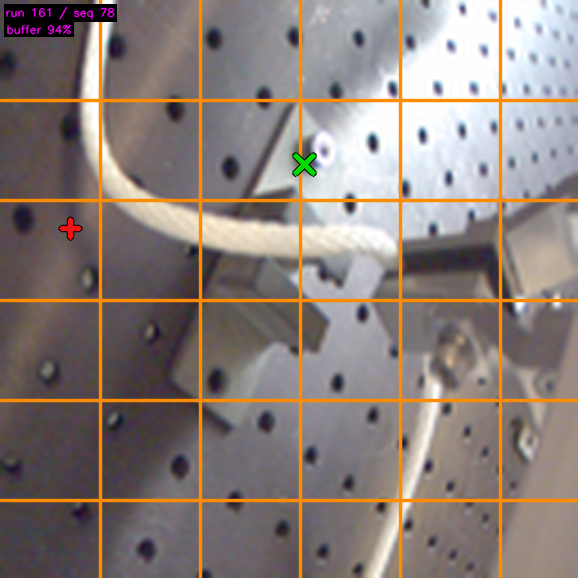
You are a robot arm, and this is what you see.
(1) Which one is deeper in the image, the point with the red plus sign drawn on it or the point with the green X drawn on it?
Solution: the point with the green X drawn on it
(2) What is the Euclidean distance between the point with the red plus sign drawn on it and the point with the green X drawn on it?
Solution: approx. 83 millimeters
